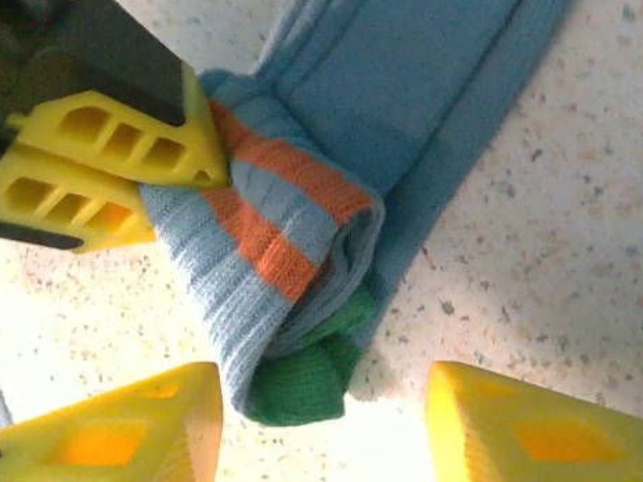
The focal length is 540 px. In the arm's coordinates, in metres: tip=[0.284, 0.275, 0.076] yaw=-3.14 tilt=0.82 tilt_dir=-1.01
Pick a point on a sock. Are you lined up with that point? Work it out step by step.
Sock: pixel (411, 37)
Spot straight below the gripper: (442, 355)
Offset right in the image ≈ -0.003 m
Offset up in the image ≈ 0.094 m
Image right, in the arm's axes = (cos(yaw), sin(yaw)) = (cos(-3.14), sin(-3.14)) = (-1.000, -0.002)
Image up, in the arm's axes = (-sin(yaw), cos(yaw)) = (0.002, -1.000)
Move = offset right * image right + offset up * image up = -0.003 * (-1.000, -0.002) + 0.094 * (0.002, -1.000) = (0.003, -0.094) m
New position = tip + move = (0.284, 0.275) + (0.003, -0.094) = (0.287, 0.181) m
Distance to move = sqrt(0.003^2 + (-0.094)^2) = 0.094 m
Lined up (within 0.02 m)? 0.094 >= 0.02, so no
